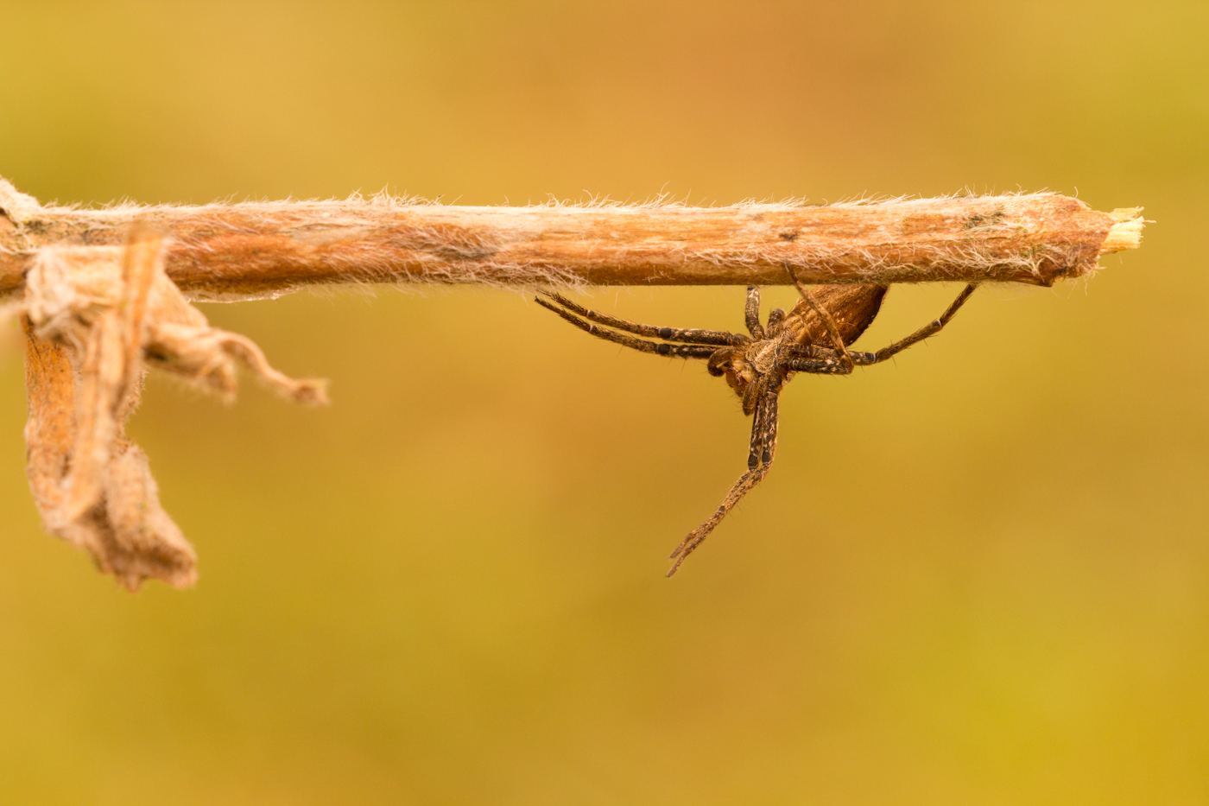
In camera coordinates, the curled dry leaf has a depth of 3 centimeters.
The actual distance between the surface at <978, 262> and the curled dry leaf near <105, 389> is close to 3 centimeters.
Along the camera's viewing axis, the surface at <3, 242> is 4 centimeters out.
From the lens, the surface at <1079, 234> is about 4 centimeters away.
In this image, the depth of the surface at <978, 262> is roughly 4 centimeters.
